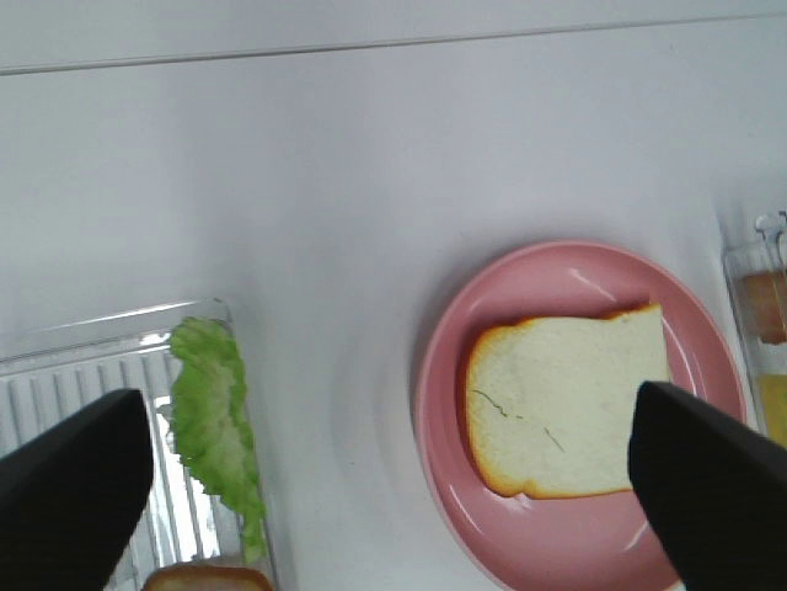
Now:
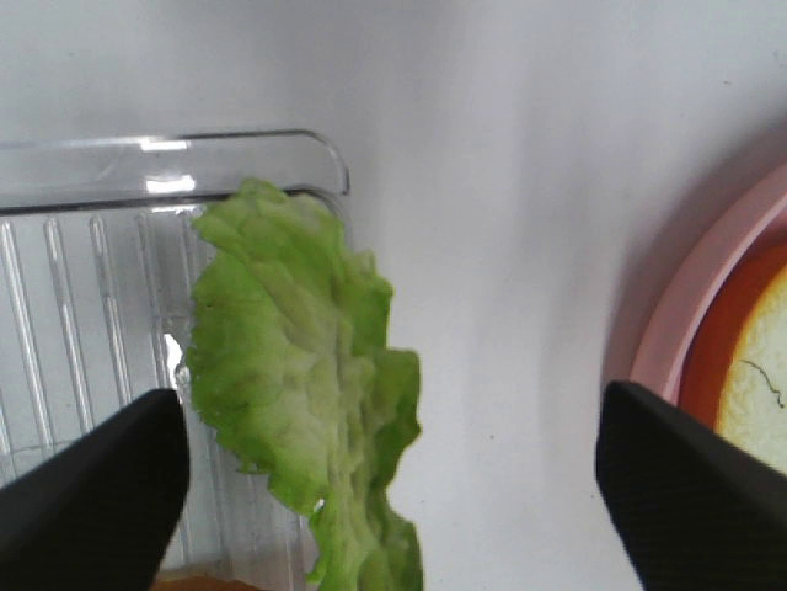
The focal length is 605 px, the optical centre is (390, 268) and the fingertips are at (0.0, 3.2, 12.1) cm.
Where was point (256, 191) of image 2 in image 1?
[187, 319]
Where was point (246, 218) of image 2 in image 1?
[187, 333]
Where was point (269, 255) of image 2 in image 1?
[197, 349]
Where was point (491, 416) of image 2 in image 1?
[350, 451]
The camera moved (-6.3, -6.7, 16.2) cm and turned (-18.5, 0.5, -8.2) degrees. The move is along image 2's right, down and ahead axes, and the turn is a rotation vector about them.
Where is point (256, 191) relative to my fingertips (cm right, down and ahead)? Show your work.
Same point in image 1: (187, 319)
Lens distortion: small
Corrected for the turn = (187, 319) rotated by (18.5, -0.5, 8.2) degrees = (183, 90)
Shift in y = 90 - 191 = -101 px
Pixels from centre = 90 - 268 = -178 px
Depth = (focal length · move down - pixels from centre · move ahead) / shift = (605 · (-6.7) - (-178) · 16.2) / (-101) = (-4053.5 - (-2883.6)) / (-101) = -1169.9 / (-101) = 11.6 cm
Right of the camera = (x - centre x) · depth / focal length = (256 - 390) · 11.6 / 605 = -2.6 cm
Down from the camera = (y - centre y) · depth / focal length = (191 - 268) · 11.6 / 605 = -1.5 cm
Offset = (right, down, depth) - fingertips = (-2.6, -1.5, 11.6) - (0.0, 3.2, 12.1) = (-2.6, -4.7, -0.5) cm
Between the fingers? no
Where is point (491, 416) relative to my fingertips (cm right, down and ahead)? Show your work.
Same point in image 1: (350, 451)
Lens distortion: small
Corrected for the turn = (350, 451) rotated by (18.5, -0.5, 8.2) degrees = (335, 243)
Shift in y = 243 - 416 = -173 px
Pixels from centre = 243 - 268 = -25 px
Depth = (focal length · move down - pixels from centre · move ahead) / shift = (605 · (-6.7) - (-25) · 16.2) / (-173) = (-4053.5 - (-405)) / (-173) = -3648.5 / (-173) = 21.1 cm
Right of the camera = (x - centre x) · depth / focal length = (491 - 390) · 21.1 / 605 = 3.5 cm
Down from the camera = (y - centre y) · depth / focal length = (416 - 268) · 21.1 / 605 = 5.2 cm
Offset = (right, down, depth) - fingertips = (3.5, 5.2, 21.1) - (0.0, 3.2, 12.1) = (3.5, 2.0, 9.0) cm
Between the fingers? no
